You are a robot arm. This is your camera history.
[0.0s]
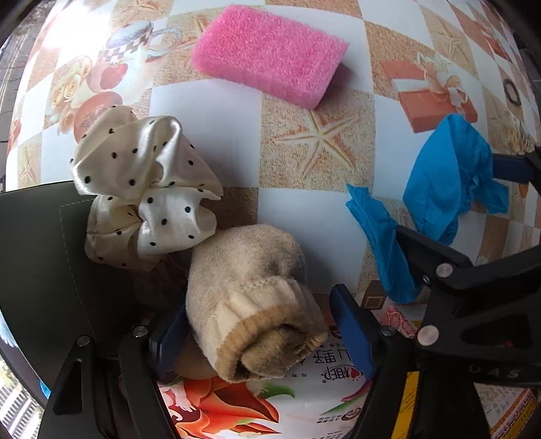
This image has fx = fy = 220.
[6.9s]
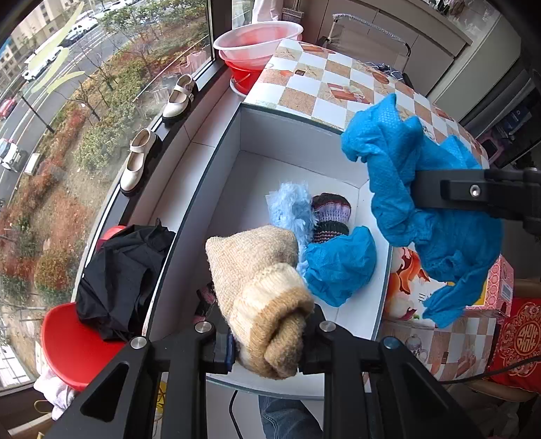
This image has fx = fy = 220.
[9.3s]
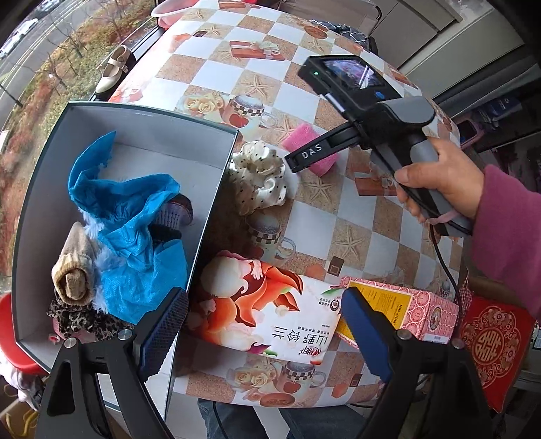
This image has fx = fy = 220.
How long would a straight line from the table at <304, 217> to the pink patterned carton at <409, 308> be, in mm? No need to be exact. 171
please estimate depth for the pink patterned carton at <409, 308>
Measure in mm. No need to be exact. 152
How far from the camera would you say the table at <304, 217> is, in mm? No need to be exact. 279
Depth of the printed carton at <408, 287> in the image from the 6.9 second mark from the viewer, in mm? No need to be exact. 218
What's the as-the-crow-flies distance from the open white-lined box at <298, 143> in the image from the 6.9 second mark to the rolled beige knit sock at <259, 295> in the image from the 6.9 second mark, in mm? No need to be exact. 248
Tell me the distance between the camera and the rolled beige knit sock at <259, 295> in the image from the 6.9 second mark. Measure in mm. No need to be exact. 70
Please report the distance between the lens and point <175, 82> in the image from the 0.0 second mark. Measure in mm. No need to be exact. 99
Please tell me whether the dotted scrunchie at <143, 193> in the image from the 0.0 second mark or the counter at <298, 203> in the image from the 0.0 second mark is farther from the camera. counter
